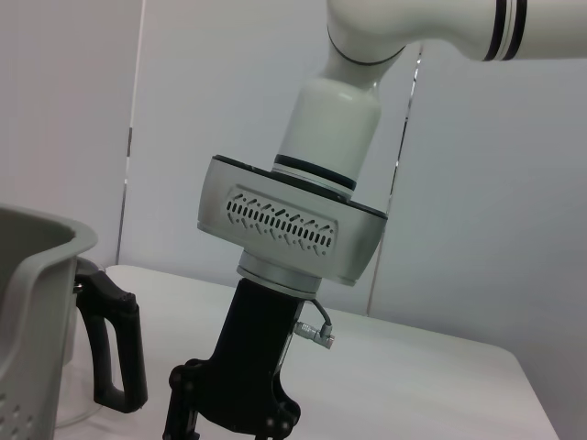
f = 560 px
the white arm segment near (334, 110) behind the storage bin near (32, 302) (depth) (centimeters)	12.7
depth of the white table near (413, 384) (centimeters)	61.1
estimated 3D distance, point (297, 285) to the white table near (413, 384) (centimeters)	33.9
